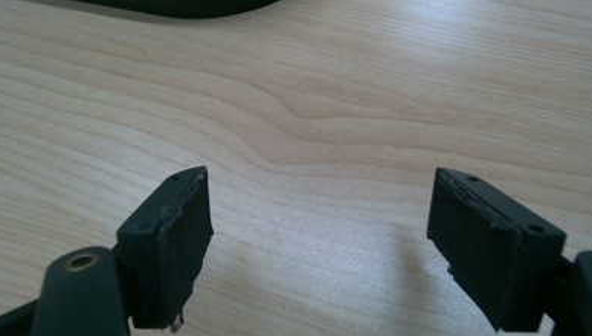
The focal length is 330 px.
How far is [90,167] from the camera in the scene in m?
0.143

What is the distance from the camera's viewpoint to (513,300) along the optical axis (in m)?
0.068

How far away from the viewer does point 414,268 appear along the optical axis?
0.116 m

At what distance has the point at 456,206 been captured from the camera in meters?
0.084

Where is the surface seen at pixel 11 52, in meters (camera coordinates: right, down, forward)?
(-0.160, -0.065, 0.183)

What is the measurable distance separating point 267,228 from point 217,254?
2.1 cm

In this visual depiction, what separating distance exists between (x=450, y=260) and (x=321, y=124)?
79 millimetres

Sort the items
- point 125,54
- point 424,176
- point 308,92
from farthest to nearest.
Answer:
1. point 125,54
2. point 308,92
3. point 424,176

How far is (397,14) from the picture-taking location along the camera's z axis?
0.178 meters

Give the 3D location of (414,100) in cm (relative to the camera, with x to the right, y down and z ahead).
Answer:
(5.3, -3.1, 15.0)

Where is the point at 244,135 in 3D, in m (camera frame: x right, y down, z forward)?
(-0.022, -0.014, 0.146)

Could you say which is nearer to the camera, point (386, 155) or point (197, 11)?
point (386, 155)

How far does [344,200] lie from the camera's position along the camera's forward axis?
12.9 cm

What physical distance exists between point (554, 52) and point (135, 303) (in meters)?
0.200

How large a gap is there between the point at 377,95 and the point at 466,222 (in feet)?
0.282

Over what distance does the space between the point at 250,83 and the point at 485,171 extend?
0.110 metres

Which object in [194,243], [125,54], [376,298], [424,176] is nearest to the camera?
[194,243]

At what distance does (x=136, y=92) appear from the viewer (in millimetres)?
162

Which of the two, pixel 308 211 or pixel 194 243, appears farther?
pixel 308 211

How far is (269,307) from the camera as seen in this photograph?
112 millimetres

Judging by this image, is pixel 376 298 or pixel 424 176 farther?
pixel 424 176

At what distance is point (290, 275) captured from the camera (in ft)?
0.383

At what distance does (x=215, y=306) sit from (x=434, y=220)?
0.077m
